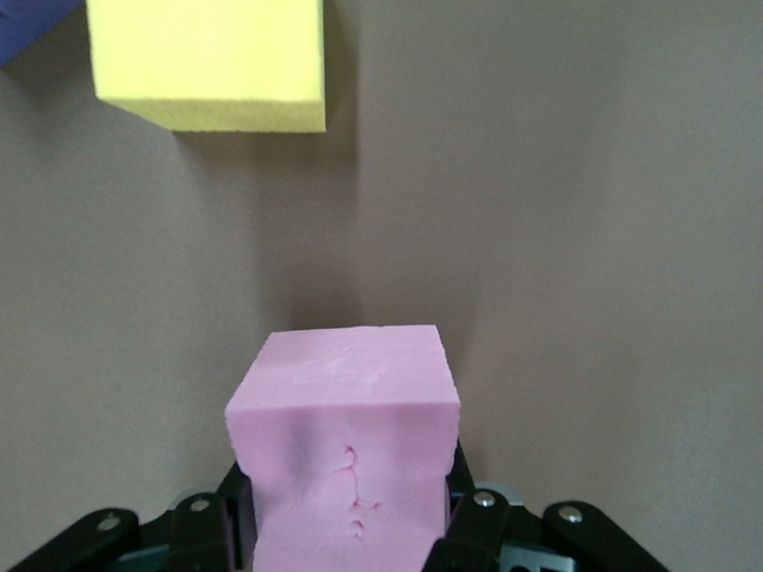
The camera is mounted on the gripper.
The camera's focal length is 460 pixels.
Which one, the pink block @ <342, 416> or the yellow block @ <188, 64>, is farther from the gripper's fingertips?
The yellow block
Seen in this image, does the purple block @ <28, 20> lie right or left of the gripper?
Left
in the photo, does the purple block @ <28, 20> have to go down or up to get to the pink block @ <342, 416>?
Down
